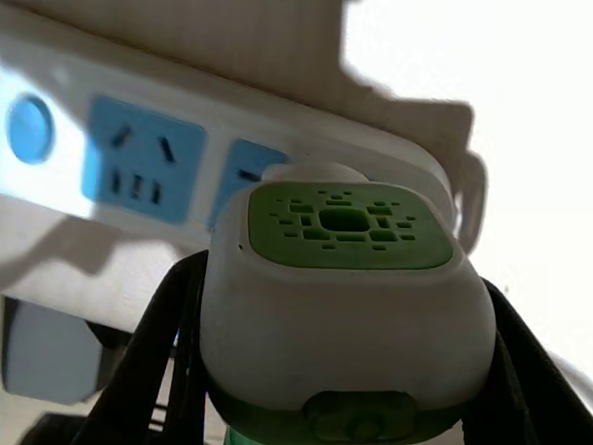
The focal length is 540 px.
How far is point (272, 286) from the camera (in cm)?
9.0
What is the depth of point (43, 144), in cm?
17.7
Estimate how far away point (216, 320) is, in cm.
9.3
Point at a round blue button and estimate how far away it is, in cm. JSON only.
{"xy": [28, 113], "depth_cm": 17.1}
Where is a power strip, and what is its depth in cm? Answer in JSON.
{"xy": [66, 121], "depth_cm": 17.2}
